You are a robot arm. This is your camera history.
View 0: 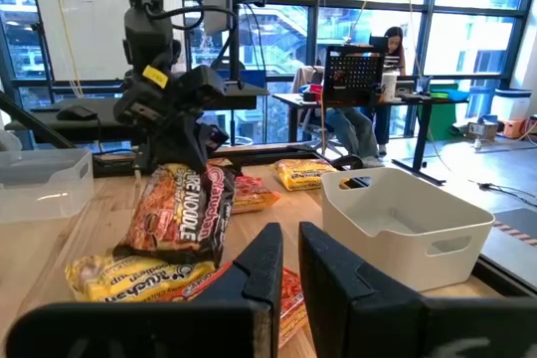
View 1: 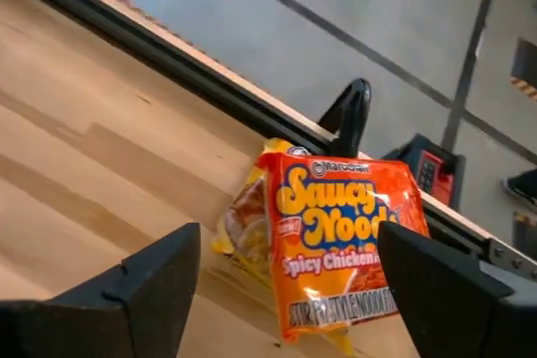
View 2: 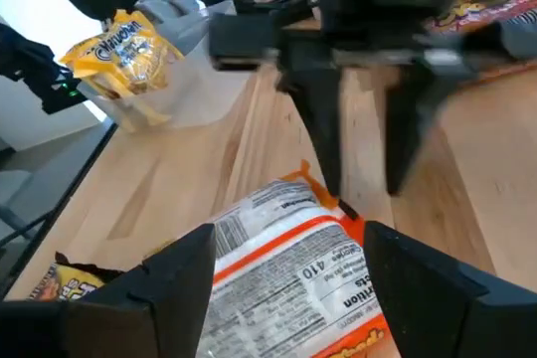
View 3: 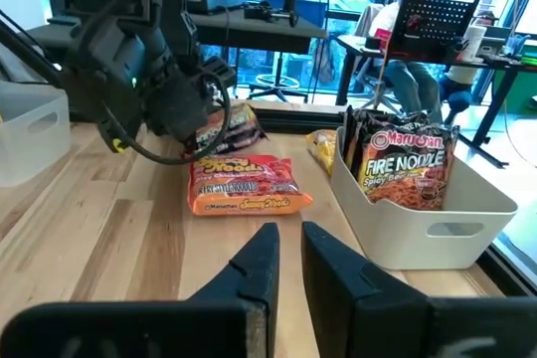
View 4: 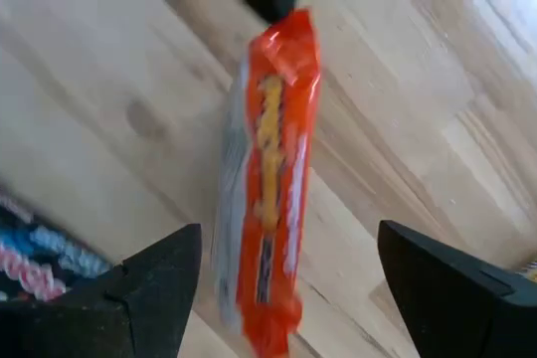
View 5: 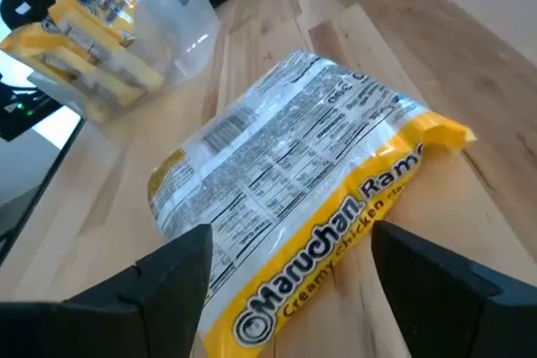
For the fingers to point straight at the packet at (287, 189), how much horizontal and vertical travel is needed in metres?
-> Left by 0.000 m, up by 0.007 m.
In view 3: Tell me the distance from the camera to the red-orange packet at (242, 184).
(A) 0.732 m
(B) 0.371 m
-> B
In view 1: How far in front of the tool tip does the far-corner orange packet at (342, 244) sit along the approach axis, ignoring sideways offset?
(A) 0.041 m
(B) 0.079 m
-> B
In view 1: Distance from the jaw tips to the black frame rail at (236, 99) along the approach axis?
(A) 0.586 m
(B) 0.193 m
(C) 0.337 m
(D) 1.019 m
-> B
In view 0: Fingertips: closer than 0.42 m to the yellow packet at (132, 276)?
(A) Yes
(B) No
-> A
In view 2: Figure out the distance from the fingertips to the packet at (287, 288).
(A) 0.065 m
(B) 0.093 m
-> A
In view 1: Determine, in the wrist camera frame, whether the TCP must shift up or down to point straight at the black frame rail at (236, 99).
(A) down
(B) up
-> B
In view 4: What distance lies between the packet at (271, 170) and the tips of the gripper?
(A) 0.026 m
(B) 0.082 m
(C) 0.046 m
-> A
